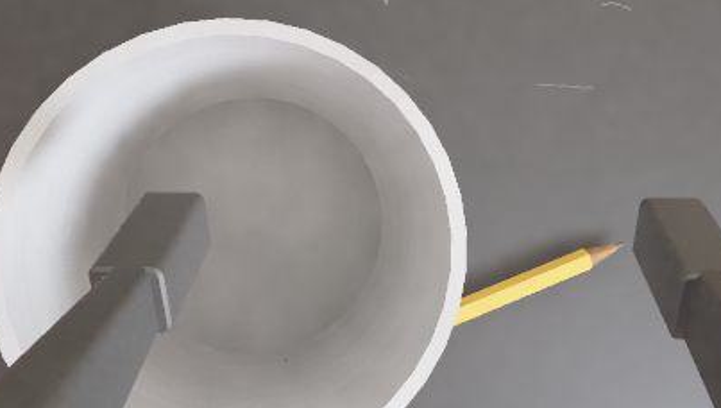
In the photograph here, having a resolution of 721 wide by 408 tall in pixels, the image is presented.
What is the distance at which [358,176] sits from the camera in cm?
23.6

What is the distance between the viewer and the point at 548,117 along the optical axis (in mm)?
246

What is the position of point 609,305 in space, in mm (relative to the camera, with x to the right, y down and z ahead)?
(86, 35, 250)

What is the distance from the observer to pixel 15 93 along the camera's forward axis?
0.228 m

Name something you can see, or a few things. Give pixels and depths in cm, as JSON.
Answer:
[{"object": "mug", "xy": [281, 272], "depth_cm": 23.4}, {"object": "pencil", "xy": [532, 281], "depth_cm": 24.0}]

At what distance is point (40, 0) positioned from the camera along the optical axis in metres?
0.228

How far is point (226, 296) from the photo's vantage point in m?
0.233

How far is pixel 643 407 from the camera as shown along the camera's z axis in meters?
0.253

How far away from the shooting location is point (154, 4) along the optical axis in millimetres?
232

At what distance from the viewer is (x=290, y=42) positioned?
0.137 m
